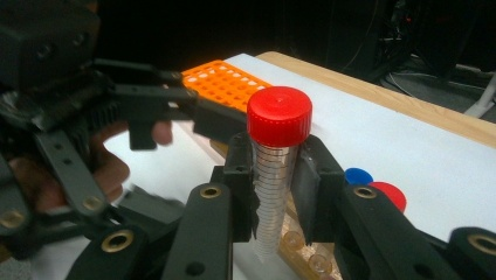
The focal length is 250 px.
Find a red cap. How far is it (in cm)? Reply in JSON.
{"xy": [280, 104], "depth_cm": 7.1}
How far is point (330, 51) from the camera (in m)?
1.50
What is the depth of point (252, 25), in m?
1.44
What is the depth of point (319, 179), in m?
0.07
